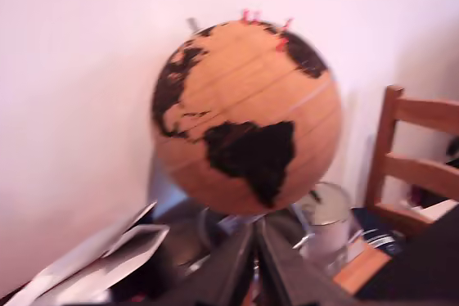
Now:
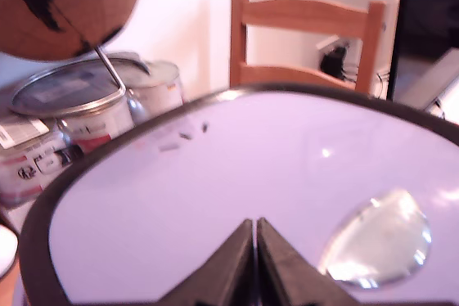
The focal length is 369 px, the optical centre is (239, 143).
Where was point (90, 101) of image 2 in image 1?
hidden
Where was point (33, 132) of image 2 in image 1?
hidden
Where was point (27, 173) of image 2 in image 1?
out of view
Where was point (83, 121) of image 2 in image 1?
hidden
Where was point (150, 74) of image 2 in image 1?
[321, 202]
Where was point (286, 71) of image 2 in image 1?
[441, 170]
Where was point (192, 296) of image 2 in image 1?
on the gripper
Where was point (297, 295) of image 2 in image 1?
on the gripper
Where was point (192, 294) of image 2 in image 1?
on the gripper
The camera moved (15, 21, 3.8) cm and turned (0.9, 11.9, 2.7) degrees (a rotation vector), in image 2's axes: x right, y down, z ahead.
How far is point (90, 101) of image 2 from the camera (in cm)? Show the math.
Match in image 1: hidden, so can't triangulate
Depth ≈ 51.2 cm
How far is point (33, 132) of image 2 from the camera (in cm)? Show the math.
Match in image 1: hidden, so can't triangulate
Depth ≈ 46.4 cm
